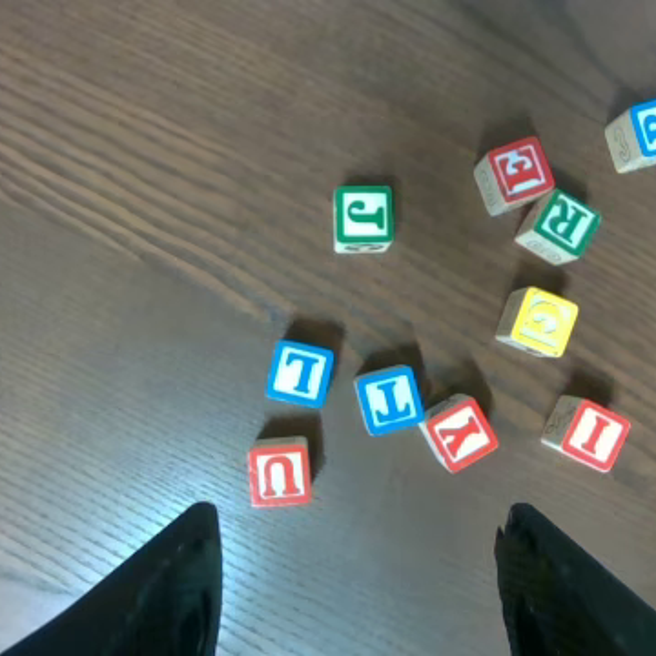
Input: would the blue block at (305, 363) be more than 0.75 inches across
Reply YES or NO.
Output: YES
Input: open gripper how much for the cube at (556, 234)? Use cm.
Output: 3.5 centimeters
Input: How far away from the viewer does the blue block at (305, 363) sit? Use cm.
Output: 30.6 centimeters
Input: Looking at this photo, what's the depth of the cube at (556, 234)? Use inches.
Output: 12.5 inches
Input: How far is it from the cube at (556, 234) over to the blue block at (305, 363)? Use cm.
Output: 15.1 centimeters
